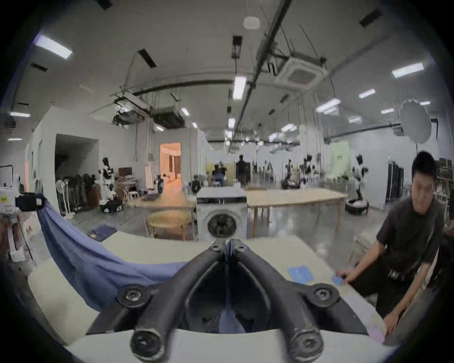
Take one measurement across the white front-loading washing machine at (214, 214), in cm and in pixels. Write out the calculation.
Physical size ≈ 58.1 cm
Opposite edges: (196, 215), (247, 213)
Size in pixels = √((247 - 196)² + (215 - 213)²) = 51 px
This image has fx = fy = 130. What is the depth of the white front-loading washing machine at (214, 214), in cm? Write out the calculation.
Distance = focal length × physical size / size in pixels = 130 × 58.1 / 51 = 148.1 cm
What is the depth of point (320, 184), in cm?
386.0
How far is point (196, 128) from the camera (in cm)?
613.2
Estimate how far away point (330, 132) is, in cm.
564.3
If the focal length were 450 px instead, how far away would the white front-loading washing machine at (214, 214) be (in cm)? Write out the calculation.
Distance = focal length × physical size / size in pixels = 450 × 58.1 / 51 = 512.6 cm
